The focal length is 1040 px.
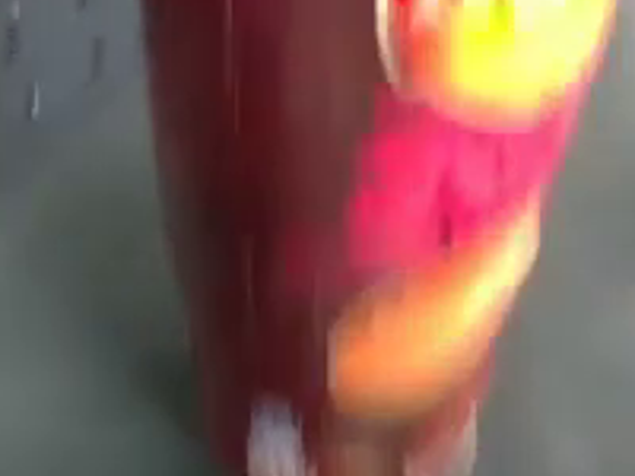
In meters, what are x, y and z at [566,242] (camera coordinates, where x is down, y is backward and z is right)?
(0.002, -0.280, 0.066)

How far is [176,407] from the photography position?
25.7 centimetres

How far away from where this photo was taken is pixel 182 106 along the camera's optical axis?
0.144 m

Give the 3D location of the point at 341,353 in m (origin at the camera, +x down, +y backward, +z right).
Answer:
(0.019, -0.172, 0.004)

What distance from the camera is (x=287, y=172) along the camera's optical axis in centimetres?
14.2

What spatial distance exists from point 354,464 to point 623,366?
88 millimetres

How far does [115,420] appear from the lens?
0.256 metres

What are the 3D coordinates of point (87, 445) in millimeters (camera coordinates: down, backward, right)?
(51, -252, -57)

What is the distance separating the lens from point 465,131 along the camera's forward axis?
13.7cm

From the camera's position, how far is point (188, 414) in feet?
0.839

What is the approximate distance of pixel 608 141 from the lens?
11.87 inches

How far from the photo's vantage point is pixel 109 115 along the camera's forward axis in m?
0.316

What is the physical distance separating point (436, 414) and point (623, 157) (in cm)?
13.4

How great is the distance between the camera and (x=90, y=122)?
1.033 ft
